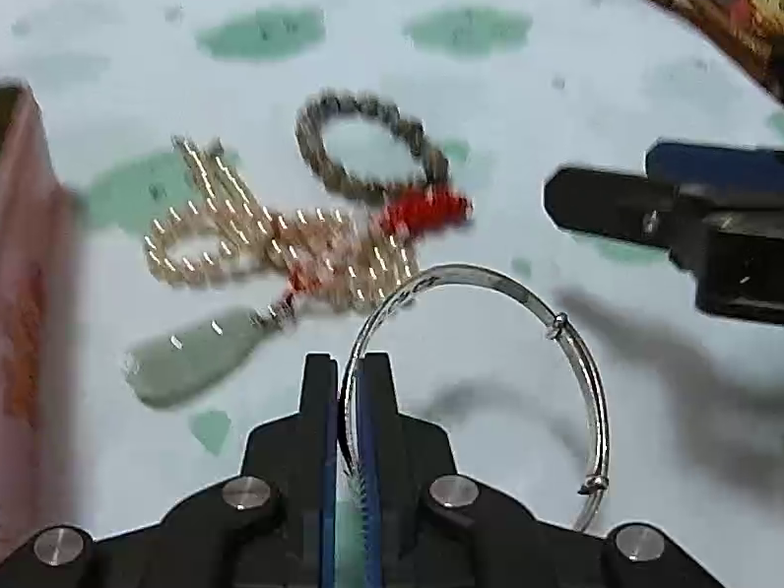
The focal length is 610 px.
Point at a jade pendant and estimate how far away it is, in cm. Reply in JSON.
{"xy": [165, 369], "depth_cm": 16.5}
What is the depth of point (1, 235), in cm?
14.6
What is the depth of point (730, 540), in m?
0.130
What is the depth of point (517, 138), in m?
0.252
